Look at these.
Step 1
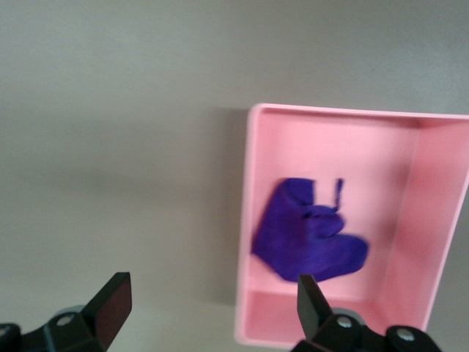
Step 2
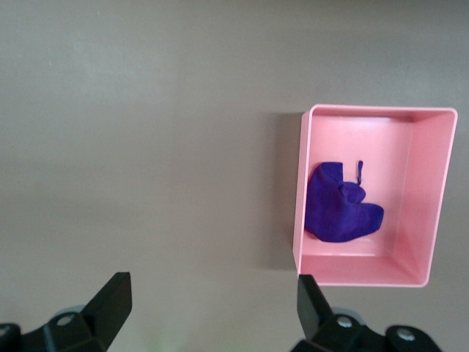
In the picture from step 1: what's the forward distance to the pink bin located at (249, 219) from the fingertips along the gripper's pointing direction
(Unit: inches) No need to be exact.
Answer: The pink bin located at (249, 219) is 7 in ahead.
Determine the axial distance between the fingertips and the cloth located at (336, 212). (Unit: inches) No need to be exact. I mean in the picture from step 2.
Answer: Roughly 15 in.
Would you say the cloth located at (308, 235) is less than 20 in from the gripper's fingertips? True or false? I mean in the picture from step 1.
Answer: true
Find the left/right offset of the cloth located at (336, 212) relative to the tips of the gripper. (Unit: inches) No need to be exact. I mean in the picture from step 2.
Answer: About 8 in right.
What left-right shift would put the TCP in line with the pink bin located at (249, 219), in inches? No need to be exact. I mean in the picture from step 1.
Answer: About 1 in right.
